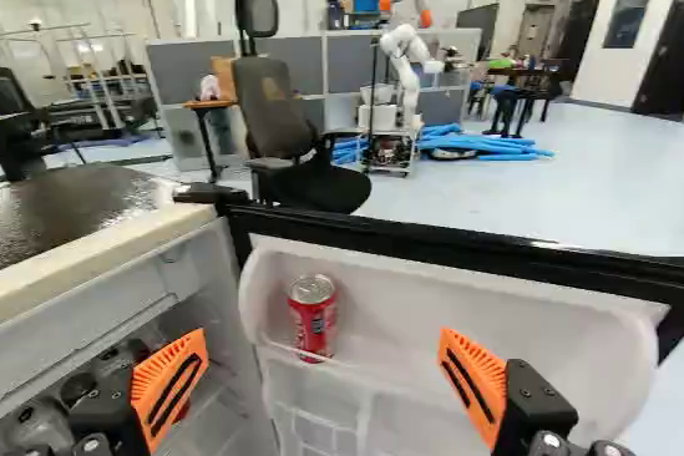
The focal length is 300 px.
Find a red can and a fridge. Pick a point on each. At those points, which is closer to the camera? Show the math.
Red can: at (312, 293), depth ≈ 33.4 cm
Fridge: at (369, 436), depth ≈ 41.8 cm
Comparison: 33.4 < 41.8
Closer to the camera: red can
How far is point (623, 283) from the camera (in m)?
0.234
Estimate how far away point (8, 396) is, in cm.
32.1
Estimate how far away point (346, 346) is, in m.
0.382
